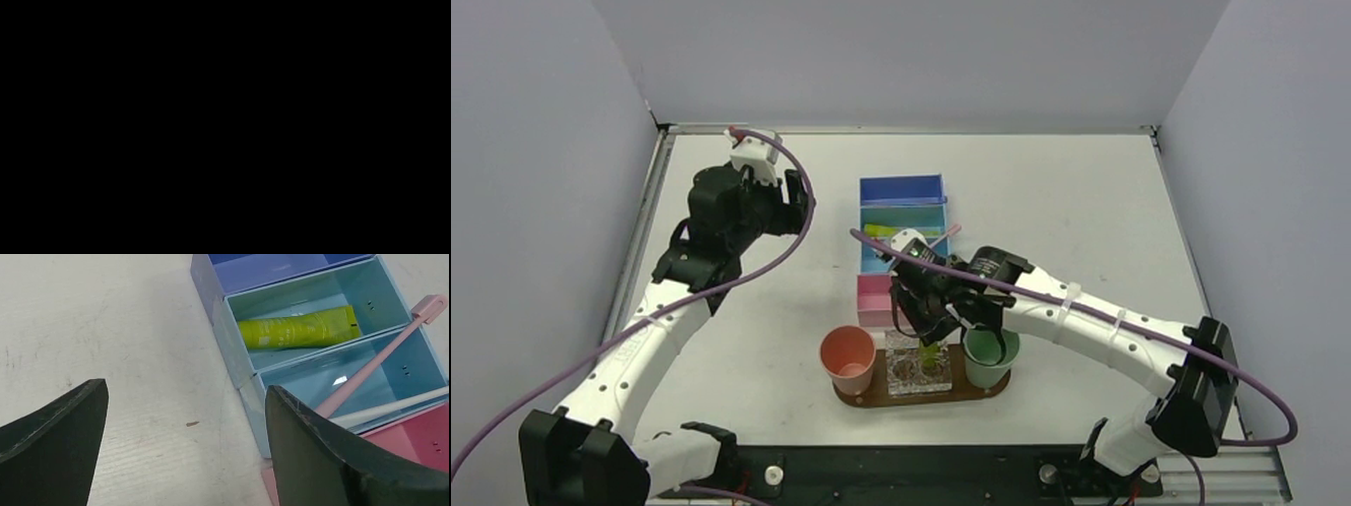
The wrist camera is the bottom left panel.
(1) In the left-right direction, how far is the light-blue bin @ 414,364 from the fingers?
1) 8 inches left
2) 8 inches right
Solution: 2
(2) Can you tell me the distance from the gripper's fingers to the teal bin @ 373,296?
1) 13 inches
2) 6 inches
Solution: 1
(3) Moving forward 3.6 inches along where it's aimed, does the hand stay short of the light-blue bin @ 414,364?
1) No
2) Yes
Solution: 2
